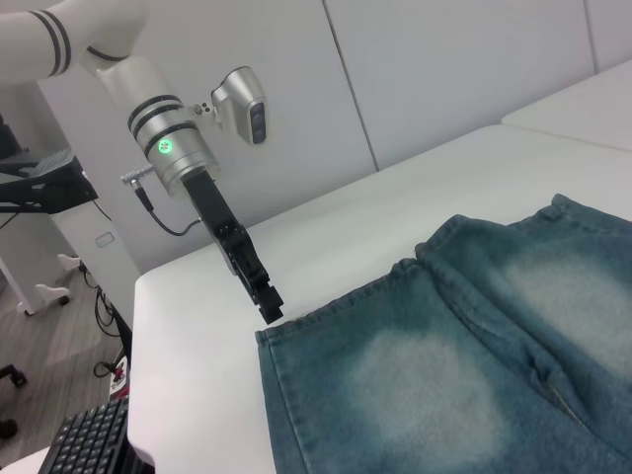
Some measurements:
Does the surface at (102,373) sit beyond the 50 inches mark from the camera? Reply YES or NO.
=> YES
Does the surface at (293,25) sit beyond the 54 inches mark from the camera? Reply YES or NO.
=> NO
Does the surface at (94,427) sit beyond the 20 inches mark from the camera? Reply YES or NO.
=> YES
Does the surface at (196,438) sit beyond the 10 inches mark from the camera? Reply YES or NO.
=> YES
